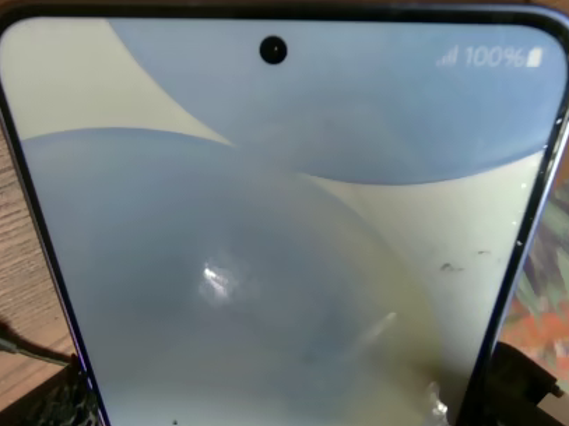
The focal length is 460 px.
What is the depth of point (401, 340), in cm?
8.4
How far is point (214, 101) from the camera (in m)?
0.065
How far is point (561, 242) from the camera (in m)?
0.937
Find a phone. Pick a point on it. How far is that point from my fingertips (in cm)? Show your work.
Where the fingertips would meet: pixel (284, 390), depth: about 9.5 cm
Phone: pixel (285, 154), depth: about 6.8 cm
Forward = object depth - fingertip depth = 6.8 - 9.5 = -2.7 cm
Right of the fingertips: about 0.0 cm
Down from the fingertips: about -4.5 cm
Straight-line distance = sqrt(forward^2 + right^2 + down^2) = sqrt((-2.7)^2 + 0.0^2 + (-4.5)^2) = 5.2 cm
